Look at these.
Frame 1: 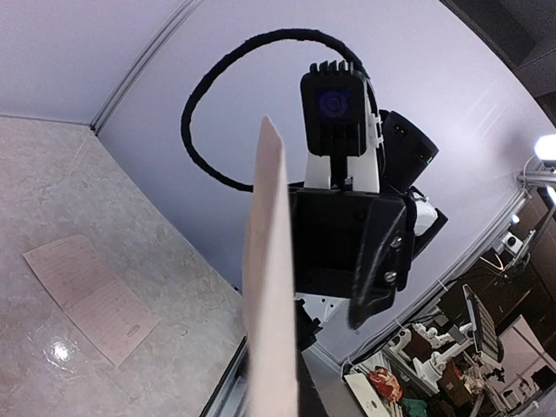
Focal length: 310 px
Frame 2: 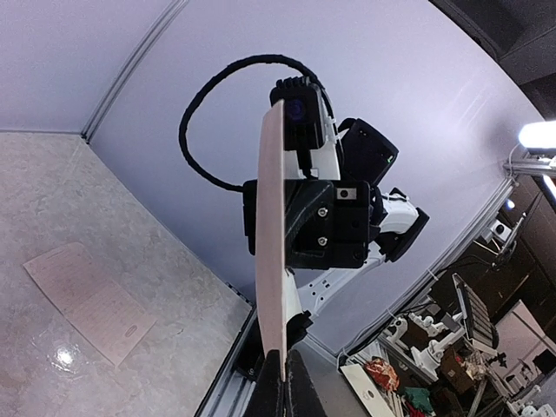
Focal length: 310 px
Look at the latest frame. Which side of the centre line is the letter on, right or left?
Left.
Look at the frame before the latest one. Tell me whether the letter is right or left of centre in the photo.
Left.
